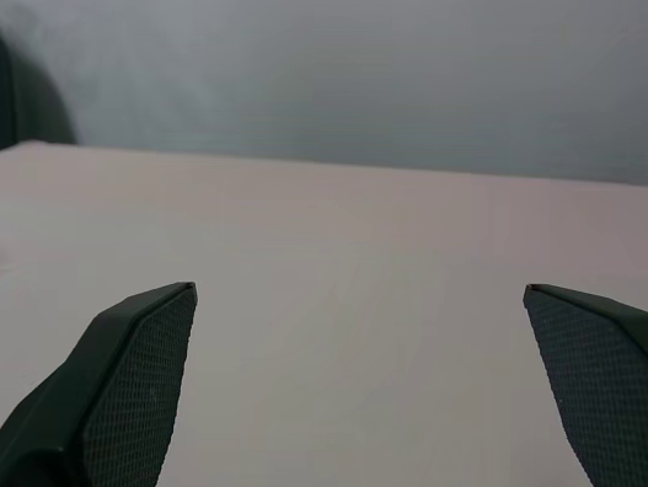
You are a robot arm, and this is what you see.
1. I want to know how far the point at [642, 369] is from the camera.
approximately 7.0 centimetres
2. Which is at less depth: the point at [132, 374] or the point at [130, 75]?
the point at [132, 374]
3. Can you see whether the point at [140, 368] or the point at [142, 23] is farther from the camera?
the point at [142, 23]
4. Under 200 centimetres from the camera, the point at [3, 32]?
yes
